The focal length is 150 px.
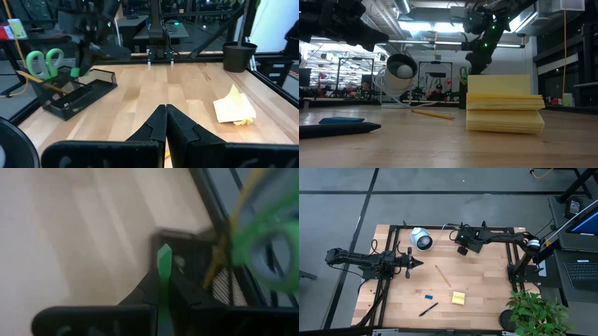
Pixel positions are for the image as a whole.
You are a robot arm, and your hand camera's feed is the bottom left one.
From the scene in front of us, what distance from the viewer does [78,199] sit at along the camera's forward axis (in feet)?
0.67

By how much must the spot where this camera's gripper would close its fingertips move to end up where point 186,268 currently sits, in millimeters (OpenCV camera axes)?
(41, 6, 102)

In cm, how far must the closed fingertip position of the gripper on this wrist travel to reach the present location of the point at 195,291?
4.2

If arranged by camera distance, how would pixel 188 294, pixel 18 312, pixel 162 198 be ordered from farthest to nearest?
pixel 162 198 → pixel 18 312 → pixel 188 294

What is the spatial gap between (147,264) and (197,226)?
10.5cm

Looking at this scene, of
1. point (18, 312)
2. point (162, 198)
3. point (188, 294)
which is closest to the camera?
point (188, 294)

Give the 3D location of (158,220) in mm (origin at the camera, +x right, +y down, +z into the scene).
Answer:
(14, -46, 230)

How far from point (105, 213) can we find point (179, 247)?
114mm

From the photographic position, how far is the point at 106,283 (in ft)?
0.65

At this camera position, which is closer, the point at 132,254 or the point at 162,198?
the point at 132,254

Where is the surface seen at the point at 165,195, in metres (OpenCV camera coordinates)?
(0.026, -0.088, 0.240)

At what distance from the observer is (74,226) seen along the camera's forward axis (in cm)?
19.7

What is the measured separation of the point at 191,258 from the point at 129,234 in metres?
0.09

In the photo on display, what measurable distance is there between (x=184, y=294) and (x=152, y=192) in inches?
7.89

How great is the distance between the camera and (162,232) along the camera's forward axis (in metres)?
0.21

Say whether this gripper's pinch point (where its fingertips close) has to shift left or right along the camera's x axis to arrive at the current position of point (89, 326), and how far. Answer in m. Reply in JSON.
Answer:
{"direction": "left", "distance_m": 0.025}

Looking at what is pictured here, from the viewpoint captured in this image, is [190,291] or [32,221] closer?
[190,291]

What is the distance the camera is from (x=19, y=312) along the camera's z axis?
0.550 ft

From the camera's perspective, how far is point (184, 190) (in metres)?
0.25

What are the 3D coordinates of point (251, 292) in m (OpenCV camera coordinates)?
(0.163, 0.067, 0.240)

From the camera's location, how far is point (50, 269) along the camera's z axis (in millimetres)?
182

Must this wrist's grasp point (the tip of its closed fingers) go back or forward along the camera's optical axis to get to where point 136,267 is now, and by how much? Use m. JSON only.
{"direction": "forward", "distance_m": 0.102}

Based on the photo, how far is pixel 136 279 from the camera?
0.21 metres

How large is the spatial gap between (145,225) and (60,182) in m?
0.13

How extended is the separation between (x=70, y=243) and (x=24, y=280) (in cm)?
6.4

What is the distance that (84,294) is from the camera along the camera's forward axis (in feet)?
0.62
